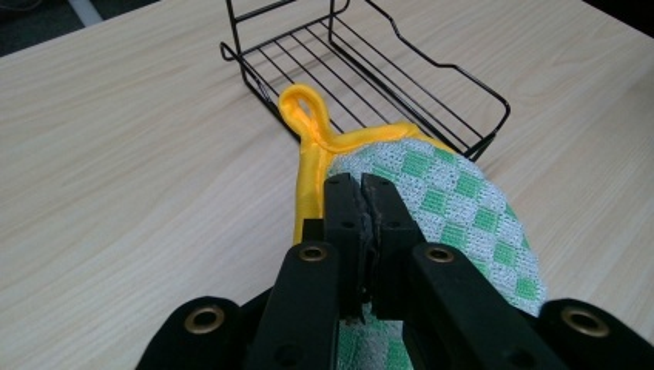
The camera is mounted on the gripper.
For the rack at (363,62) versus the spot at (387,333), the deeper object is the rack at (363,62).
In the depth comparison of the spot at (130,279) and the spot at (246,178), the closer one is the spot at (130,279).
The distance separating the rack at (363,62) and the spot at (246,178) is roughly 175 millimetres.
